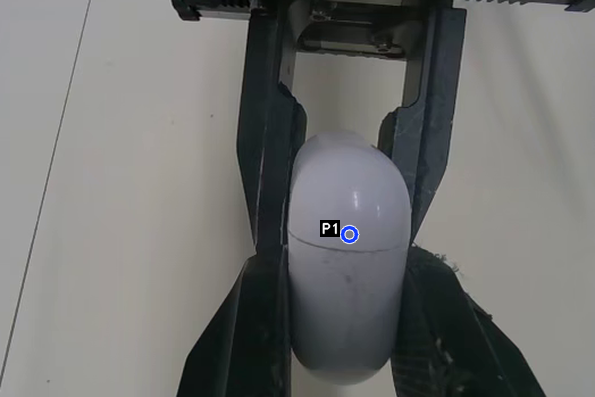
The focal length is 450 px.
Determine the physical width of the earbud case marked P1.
2.0 cm
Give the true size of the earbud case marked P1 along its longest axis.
4.6 cm
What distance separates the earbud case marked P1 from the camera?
7.1 cm
